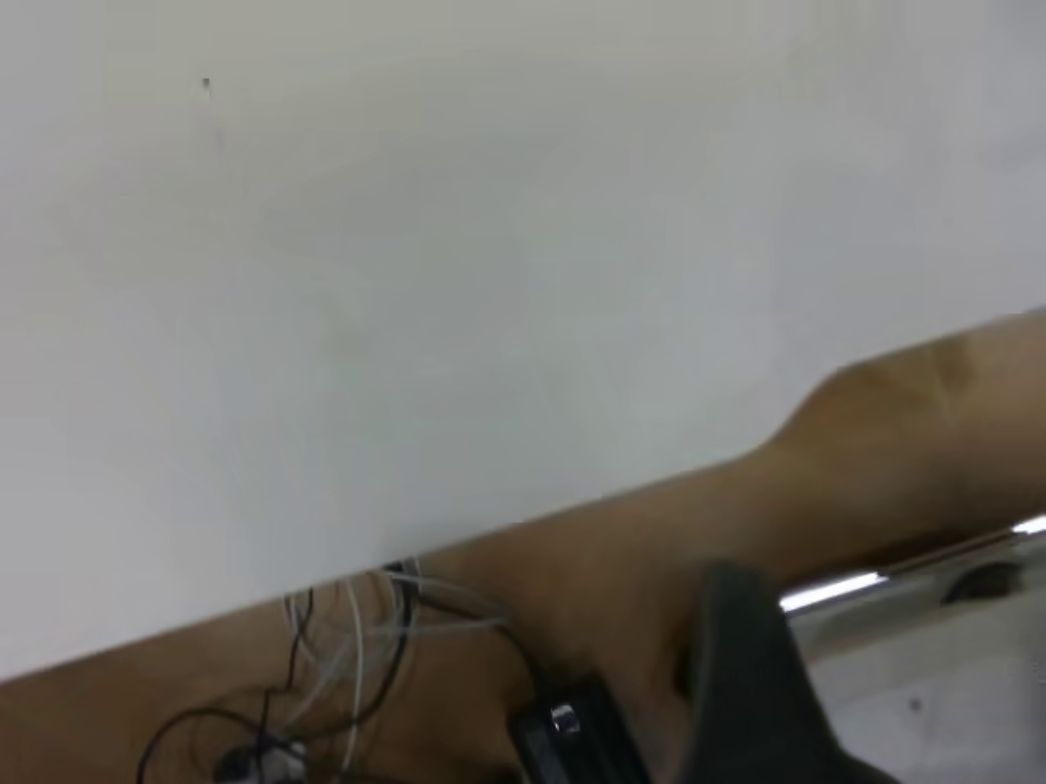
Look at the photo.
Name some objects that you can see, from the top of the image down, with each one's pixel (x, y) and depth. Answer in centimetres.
white cable: [393, 596], 130.0 cm
white cable: [415, 629], 130.1 cm
black cable: [540, 680], 129.8 cm
black power adapter: [576, 732], 125.1 cm

